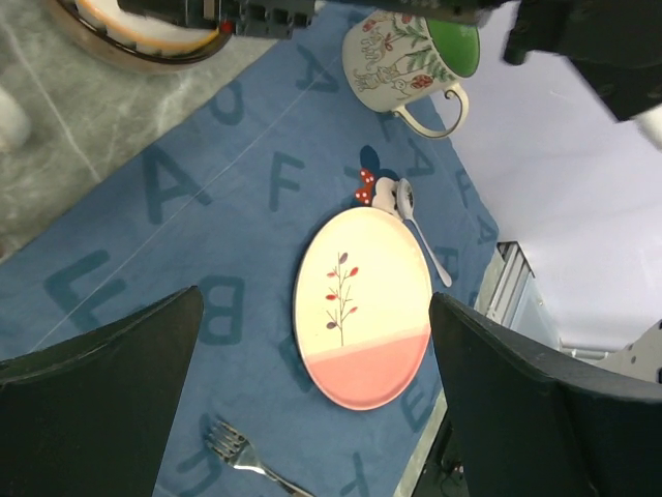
farther item, the point at 297,447 vs the point at 385,111: the point at 385,111
real distance the point at 286,165 to the point at 385,111: 16.8 cm
camera proximity the point at 286,165 vs the point at 525,345: the point at 525,345
the point at 339,42 distance to camera: 44.0 cm
distance from camera to the point at 564,198: 58.9 cm
distance camera to the point at 602,238: 60.9 cm
Euclidean distance the point at 602,238 to the point at 525,345: 63.5 cm
